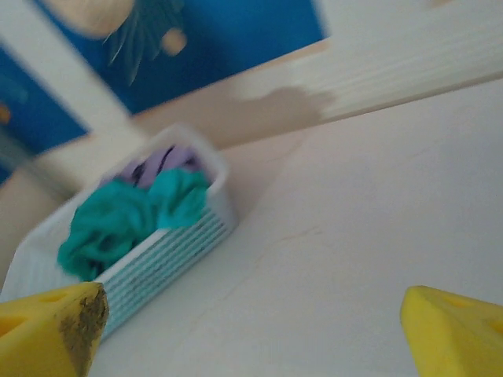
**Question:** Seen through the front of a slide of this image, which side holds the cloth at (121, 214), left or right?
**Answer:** left

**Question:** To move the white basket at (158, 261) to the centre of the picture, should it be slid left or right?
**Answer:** right

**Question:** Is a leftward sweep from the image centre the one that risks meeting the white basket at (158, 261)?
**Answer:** yes

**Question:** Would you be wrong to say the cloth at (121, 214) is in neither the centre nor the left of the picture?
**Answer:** yes

